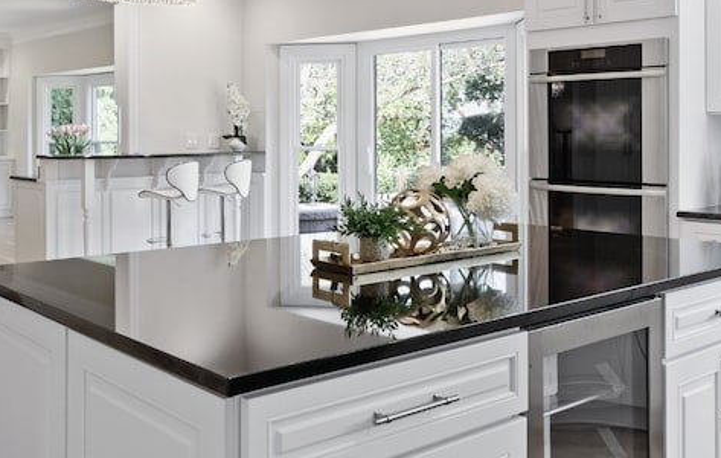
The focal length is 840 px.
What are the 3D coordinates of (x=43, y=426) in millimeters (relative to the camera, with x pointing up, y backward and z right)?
(-419, -1824, -673)

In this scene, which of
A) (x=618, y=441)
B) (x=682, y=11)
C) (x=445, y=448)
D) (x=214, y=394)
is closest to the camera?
(x=214, y=394)

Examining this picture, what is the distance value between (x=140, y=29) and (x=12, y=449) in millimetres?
5457

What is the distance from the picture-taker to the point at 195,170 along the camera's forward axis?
20.1ft

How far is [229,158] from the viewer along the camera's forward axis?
714 centimetres

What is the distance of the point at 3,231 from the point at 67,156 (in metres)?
5.18

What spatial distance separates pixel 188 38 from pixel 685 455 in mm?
5931

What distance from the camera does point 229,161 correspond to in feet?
23.5

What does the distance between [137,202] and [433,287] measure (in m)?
5.03

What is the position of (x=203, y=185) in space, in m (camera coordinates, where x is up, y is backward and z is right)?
(0.37, -7.12, -1.32)

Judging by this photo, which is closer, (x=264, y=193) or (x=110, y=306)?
(x=110, y=306)

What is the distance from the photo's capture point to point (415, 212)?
2433 millimetres

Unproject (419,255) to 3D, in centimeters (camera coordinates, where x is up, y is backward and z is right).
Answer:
(-7, -232, 16)

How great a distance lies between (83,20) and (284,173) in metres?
4.80

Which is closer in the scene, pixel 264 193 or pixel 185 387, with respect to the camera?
pixel 185 387

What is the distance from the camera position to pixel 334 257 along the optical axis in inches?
88.3

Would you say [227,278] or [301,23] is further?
[301,23]

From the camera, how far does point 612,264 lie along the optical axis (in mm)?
2293

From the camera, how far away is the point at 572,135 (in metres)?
4.23

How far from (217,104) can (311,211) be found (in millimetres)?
1239

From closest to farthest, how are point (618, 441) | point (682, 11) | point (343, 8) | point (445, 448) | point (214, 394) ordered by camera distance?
point (214, 394) → point (445, 448) → point (618, 441) → point (682, 11) → point (343, 8)

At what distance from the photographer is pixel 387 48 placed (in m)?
6.67

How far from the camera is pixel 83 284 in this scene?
2009 mm
